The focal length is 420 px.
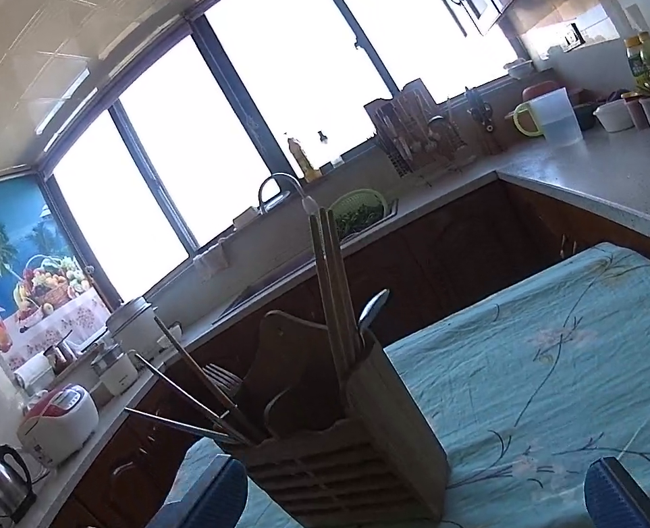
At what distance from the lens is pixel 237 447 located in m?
0.305

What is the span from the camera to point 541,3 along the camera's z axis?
107.6 cm

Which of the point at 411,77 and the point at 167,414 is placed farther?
the point at 411,77

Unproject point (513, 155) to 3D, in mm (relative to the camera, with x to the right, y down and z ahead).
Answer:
(602, -381, 1249)

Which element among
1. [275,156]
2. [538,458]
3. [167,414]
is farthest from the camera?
[275,156]

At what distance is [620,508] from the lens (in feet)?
0.212

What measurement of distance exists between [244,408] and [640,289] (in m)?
0.415

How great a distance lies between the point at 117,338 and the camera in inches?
69.96

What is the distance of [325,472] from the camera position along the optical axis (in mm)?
277

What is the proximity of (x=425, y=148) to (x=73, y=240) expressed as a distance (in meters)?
2.044

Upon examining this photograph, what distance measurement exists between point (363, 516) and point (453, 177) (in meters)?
1.294

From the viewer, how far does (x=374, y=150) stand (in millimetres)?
1757

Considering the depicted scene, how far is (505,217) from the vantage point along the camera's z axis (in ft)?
3.999

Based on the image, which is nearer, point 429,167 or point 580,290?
point 580,290

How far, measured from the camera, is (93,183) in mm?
2173

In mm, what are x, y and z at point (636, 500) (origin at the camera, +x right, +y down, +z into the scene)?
(68, 51, 62)

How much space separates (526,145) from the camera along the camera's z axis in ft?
4.292

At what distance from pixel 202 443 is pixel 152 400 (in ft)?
2.862

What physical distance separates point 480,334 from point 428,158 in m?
1.251

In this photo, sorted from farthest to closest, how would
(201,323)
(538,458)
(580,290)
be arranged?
1. (201,323)
2. (580,290)
3. (538,458)

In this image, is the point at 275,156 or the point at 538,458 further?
the point at 275,156

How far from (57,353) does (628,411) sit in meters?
2.083

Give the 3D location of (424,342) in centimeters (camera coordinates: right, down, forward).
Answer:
(12.8, 10.1, 51.7)
